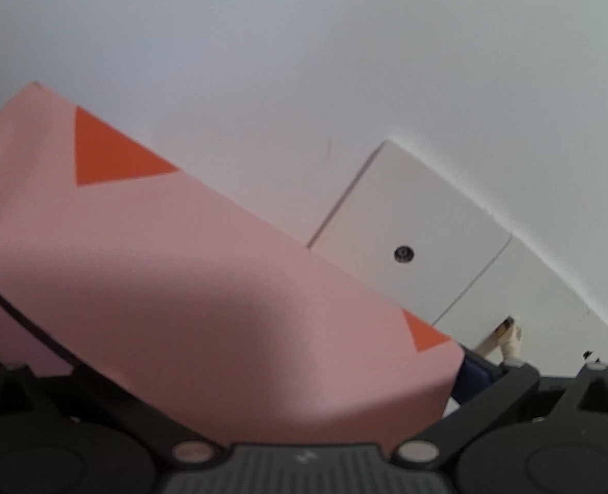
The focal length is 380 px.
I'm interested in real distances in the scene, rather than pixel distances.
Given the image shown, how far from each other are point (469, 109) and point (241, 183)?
4.98 inches

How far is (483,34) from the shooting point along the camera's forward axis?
155 millimetres

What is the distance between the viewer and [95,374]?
0.243ft

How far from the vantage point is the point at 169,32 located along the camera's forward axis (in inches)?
6.78

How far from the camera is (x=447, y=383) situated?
0.101 meters

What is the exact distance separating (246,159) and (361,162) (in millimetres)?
60

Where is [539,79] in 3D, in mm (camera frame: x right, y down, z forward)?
(123, -88, 158)

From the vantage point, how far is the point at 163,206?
8.9 cm

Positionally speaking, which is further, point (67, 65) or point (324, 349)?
point (67, 65)

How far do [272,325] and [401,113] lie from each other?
135mm

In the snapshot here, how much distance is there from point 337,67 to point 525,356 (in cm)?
21.5

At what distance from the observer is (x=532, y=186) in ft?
0.598

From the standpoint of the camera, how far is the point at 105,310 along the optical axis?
0.258 ft

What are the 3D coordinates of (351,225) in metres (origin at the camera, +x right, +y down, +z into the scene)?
(0.025, -0.011, 0.201)

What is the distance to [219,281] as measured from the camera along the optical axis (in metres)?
0.089

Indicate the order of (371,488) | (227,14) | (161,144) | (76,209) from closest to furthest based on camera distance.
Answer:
1. (371,488)
2. (76,209)
3. (227,14)
4. (161,144)

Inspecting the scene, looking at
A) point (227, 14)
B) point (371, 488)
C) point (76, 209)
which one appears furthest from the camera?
point (227, 14)

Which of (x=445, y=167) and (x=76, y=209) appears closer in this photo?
(x=76, y=209)

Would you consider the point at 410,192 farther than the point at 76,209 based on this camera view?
Yes

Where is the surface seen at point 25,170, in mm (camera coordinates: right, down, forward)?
(-70, -19, 76)

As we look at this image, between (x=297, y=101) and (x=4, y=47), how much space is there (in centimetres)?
22.0

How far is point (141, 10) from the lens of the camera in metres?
0.167

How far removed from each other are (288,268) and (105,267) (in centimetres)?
4.5
